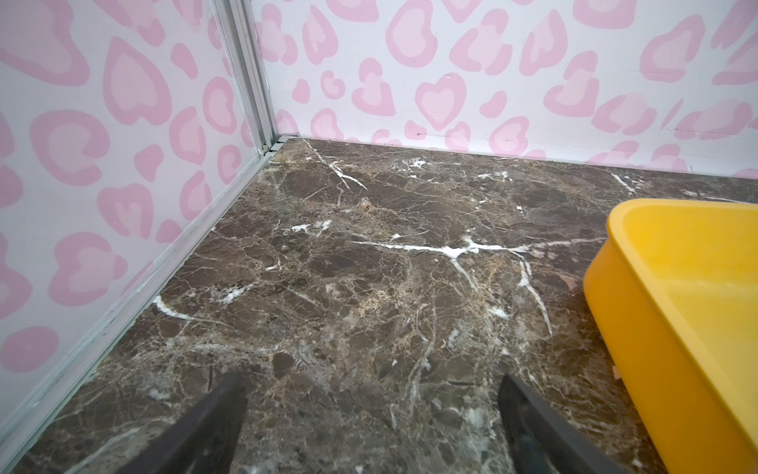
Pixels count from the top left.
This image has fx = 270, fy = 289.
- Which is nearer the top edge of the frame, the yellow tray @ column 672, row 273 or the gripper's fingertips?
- the yellow tray @ column 672, row 273
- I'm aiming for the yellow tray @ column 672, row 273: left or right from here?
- right
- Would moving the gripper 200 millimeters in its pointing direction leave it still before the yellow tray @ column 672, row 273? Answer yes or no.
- no
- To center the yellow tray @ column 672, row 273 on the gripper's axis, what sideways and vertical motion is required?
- 255 millimeters right, 41 millimeters down
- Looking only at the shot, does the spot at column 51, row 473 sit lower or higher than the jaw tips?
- lower
